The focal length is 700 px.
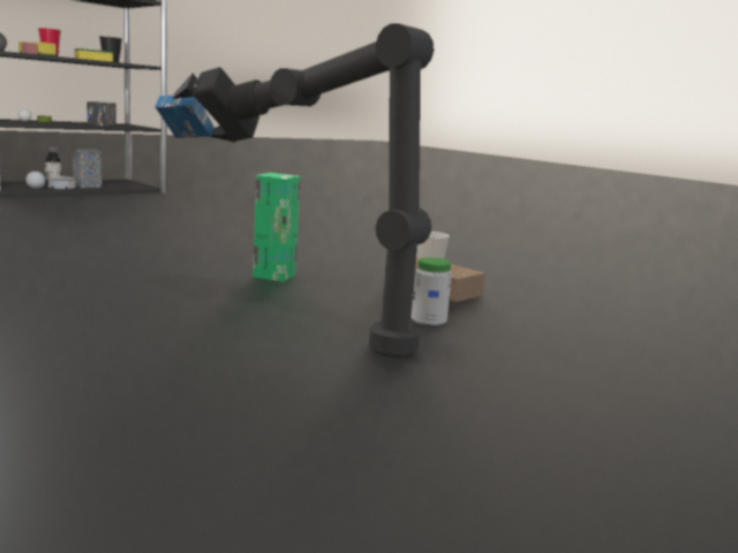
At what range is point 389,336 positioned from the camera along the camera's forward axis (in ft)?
3.445

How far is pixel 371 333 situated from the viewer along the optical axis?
3.517 ft

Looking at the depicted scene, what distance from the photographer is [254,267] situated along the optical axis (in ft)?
4.769

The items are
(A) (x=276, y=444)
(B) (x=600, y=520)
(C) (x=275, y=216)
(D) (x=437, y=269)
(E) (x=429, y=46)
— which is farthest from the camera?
(C) (x=275, y=216)

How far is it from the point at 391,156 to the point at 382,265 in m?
0.655

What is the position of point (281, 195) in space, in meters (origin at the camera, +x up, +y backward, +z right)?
(0.163, -1.400, -0.174)

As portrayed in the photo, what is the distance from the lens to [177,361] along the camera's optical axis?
0.978 m

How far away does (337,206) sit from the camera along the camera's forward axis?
2.529 metres

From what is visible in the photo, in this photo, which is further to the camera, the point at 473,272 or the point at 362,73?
the point at 473,272

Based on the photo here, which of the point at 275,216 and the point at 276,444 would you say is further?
the point at 275,216

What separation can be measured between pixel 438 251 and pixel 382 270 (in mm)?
143

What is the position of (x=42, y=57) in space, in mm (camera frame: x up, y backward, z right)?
(682, -2174, -1014)

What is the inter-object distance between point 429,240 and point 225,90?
1.856ft

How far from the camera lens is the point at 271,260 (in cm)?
143.8

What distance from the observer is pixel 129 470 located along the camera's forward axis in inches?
27.18

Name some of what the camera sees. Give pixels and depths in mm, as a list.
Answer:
- jar (431,292): 1199 mm
- box (276,226): 1419 mm

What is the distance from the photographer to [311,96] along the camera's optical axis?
1139 mm

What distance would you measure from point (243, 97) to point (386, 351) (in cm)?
49.4
